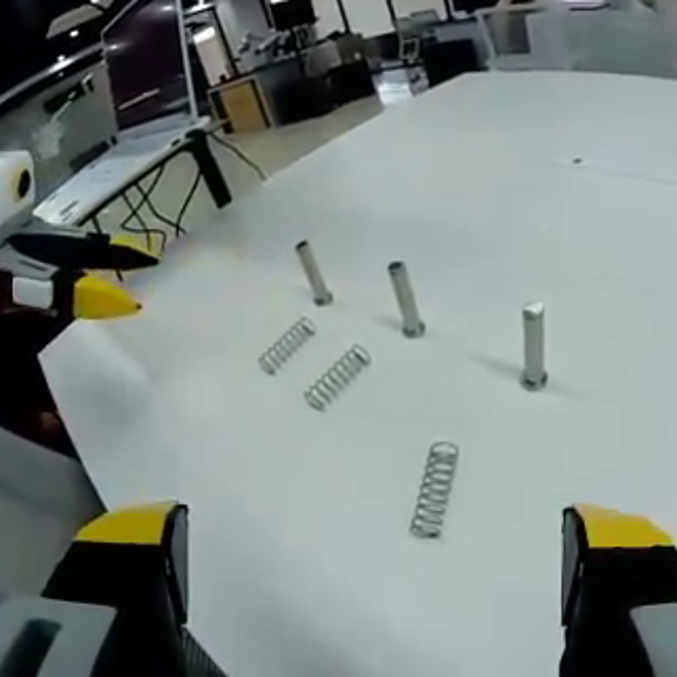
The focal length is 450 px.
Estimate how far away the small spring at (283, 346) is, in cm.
37.6
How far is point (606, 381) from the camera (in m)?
0.244
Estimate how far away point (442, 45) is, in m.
4.098
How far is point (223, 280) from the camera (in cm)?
48.3
